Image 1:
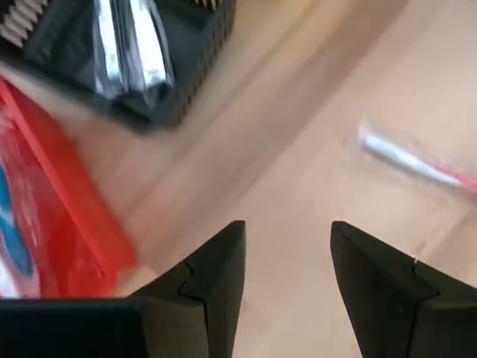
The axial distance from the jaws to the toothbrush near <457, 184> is 8.7 cm.
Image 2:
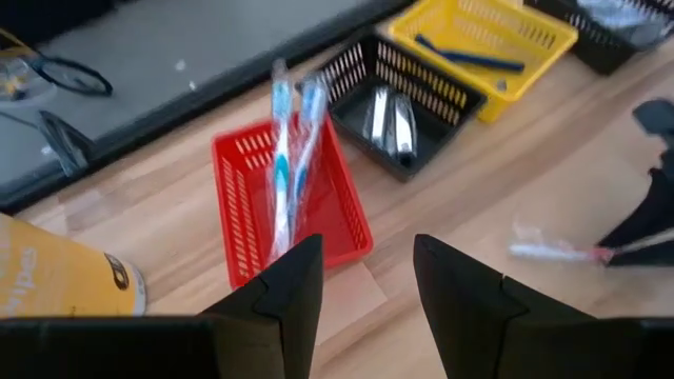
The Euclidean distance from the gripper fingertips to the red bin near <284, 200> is 20.0 cm.
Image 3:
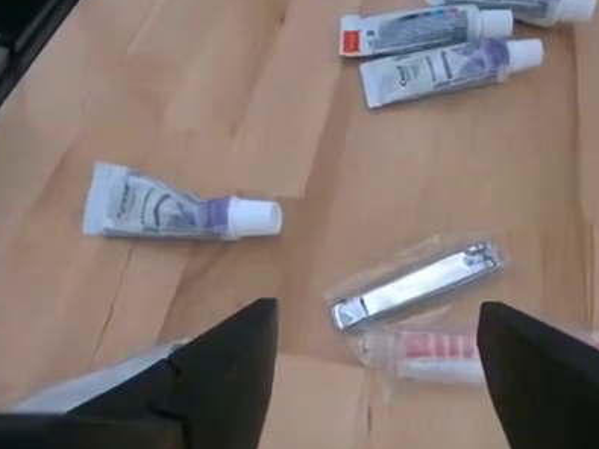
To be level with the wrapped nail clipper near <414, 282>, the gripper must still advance 9.8 cm.
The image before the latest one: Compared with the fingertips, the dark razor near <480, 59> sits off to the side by 14.7 cm to the right.
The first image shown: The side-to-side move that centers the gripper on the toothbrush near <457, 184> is 10.9 cm to the right.
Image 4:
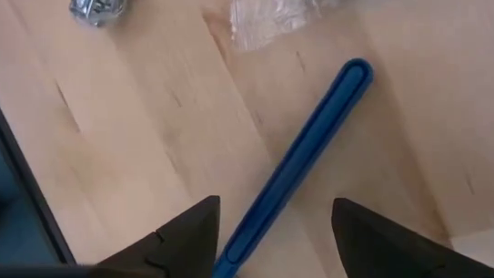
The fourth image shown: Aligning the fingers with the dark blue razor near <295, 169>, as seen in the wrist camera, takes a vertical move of 1.6 cm up.
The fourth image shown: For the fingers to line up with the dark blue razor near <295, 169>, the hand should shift 0.3 cm to the right.
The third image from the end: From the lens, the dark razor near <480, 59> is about 38.0 cm away.
